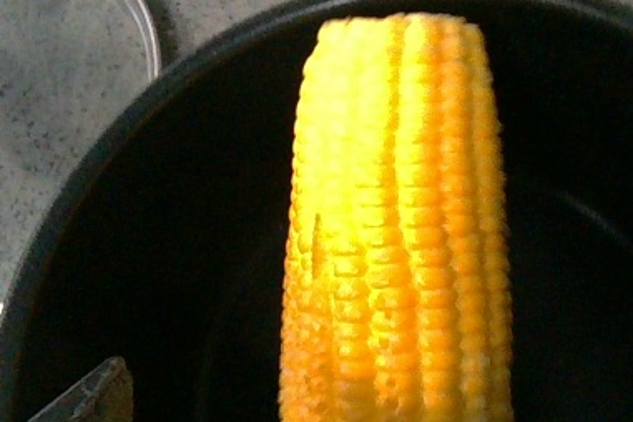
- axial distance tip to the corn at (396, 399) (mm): 17
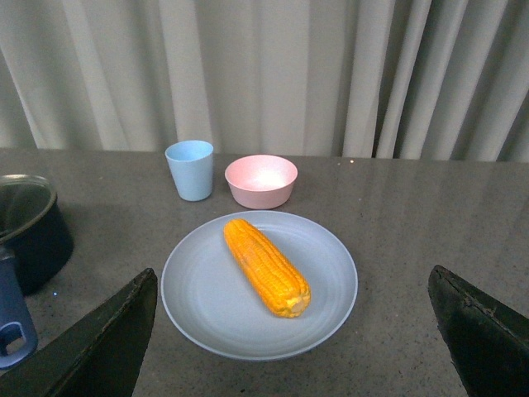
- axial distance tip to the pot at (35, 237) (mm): 235
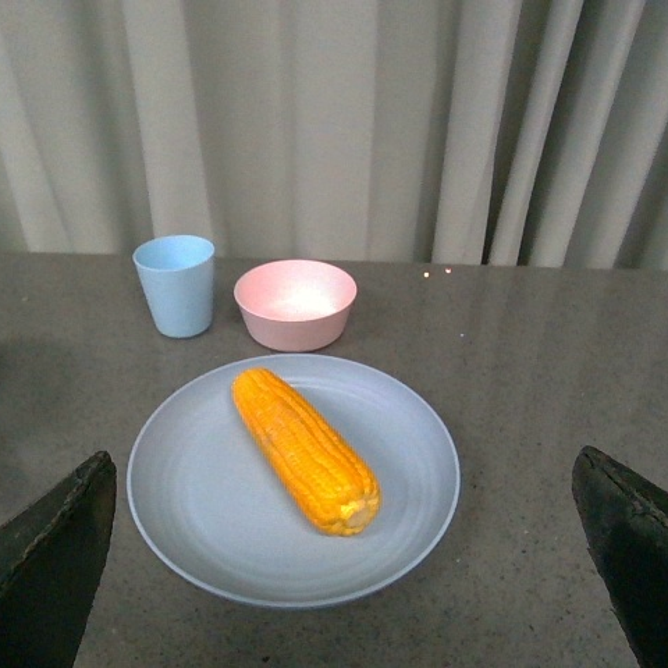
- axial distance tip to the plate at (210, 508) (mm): 193
